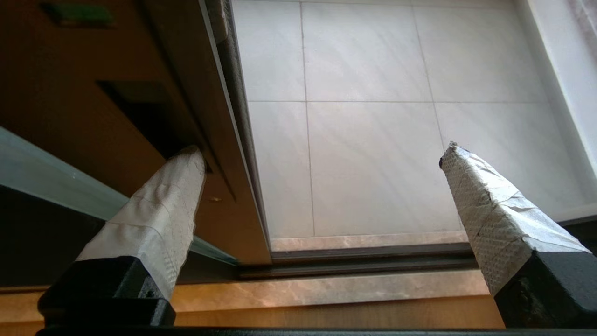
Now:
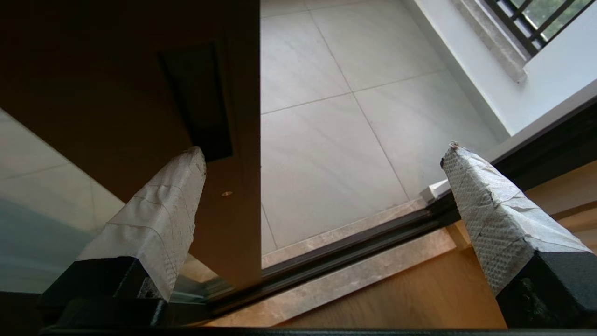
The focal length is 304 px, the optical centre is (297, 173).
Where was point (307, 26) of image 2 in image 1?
[405, 22]
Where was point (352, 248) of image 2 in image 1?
[387, 259]
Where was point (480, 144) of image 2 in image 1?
[561, 195]
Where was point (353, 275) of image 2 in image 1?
[380, 285]
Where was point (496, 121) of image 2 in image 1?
[591, 173]
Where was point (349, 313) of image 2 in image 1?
[366, 320]
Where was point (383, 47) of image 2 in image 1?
[481, 62]
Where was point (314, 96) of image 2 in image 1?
[392, 96]
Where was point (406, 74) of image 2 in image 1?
[497, 97]
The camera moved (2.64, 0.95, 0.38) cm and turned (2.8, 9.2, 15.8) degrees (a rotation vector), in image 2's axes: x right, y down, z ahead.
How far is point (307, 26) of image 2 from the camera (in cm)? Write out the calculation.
Match in image 1: (405, 22)
Lens distortion: small
Corrected for the turn = (405, 22) rotated by (-2.8, -9.2, -15.8) degrees = (311, 29)
Parallax in x = 311 - 307 = 4 px, too small to triangulate
Estimated depth ≈ 166.0 cm
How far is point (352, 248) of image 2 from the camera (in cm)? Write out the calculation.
Match in image 1: (387, 259)
Lens distortion: small
Corrected for the turn = (387, 259) rotated by (-2.8, -9.2, -15.8) degrees = (358, 251)
Parallax in x = 358 - 352 = 6 px, too small to triangulate
Estimated depth ≈ 117.4 cm
